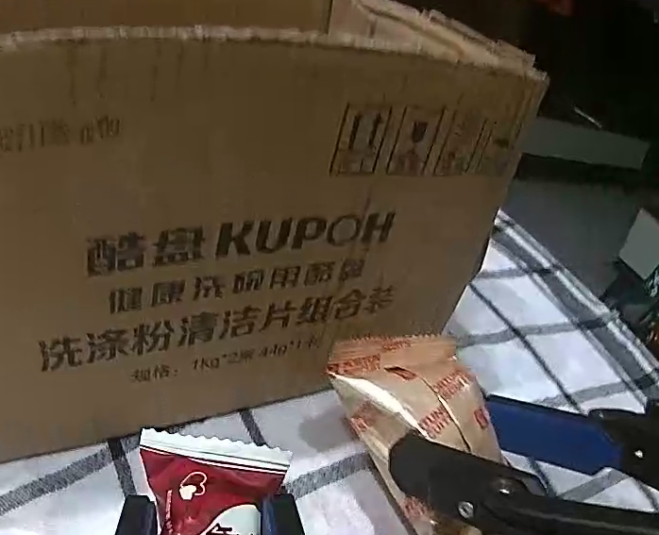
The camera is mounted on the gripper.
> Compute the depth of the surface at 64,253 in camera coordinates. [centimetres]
13.8 centimetres.
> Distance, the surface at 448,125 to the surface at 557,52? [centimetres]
289.4 centimetres.
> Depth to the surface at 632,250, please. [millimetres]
1833 millimetres.
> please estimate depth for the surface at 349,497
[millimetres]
205 millimetres.
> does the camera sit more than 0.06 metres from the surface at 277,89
Yep.
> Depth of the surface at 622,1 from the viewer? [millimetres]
2662 millimetres.
